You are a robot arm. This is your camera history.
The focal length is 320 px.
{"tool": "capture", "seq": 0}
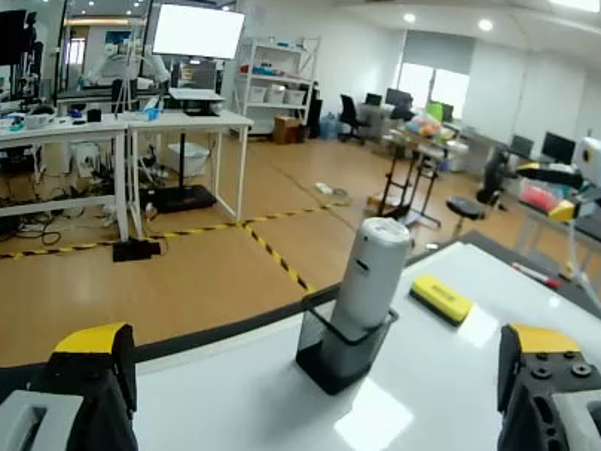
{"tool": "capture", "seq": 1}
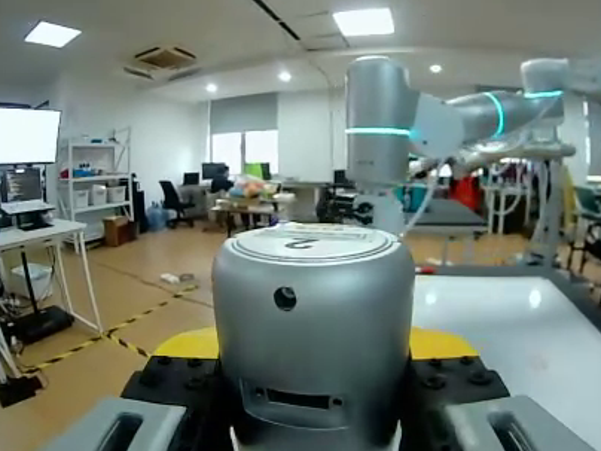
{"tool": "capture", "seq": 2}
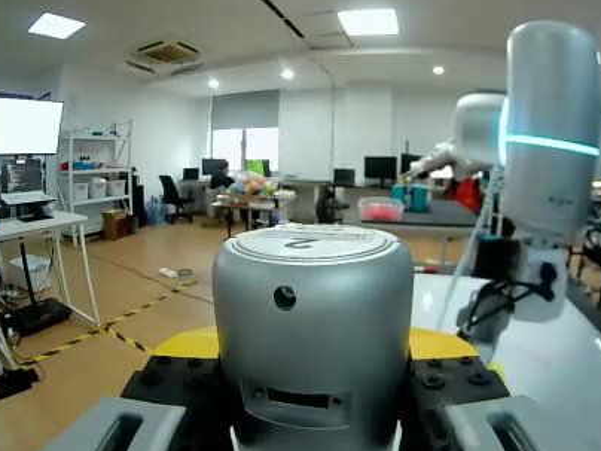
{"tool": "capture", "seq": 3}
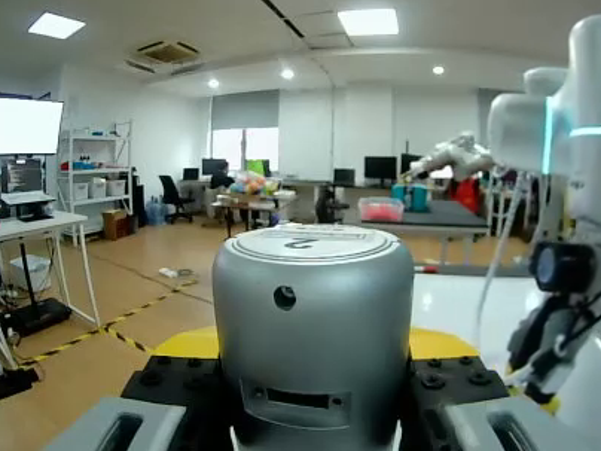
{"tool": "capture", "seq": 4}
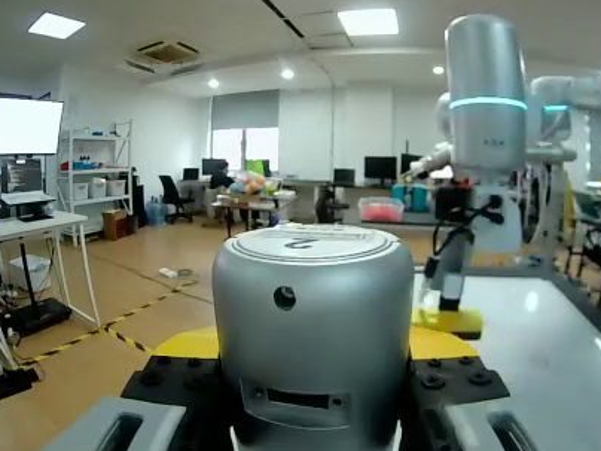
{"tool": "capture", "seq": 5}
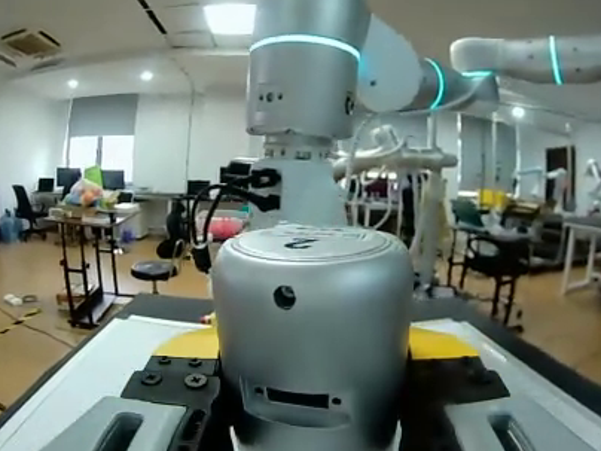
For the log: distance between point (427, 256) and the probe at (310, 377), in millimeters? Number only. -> 2207
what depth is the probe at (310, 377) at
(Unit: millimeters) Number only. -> 67
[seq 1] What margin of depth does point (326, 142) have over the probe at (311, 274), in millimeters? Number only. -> 4884
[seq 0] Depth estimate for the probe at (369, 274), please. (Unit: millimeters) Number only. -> 263
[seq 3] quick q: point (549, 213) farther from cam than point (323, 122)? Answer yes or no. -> No
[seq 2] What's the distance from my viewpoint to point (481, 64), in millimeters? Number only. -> 3385
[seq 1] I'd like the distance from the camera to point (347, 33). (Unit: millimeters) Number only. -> 3070
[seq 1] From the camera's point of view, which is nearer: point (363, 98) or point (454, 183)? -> point (363, 98)
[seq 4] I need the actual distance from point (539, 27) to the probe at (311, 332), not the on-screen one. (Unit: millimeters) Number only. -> 3802
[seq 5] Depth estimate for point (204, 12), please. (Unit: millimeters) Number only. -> 2452
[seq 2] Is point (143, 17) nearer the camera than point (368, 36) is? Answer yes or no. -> Yes
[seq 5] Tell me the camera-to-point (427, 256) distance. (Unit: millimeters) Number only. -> 2080
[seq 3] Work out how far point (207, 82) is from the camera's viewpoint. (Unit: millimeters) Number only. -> 4696
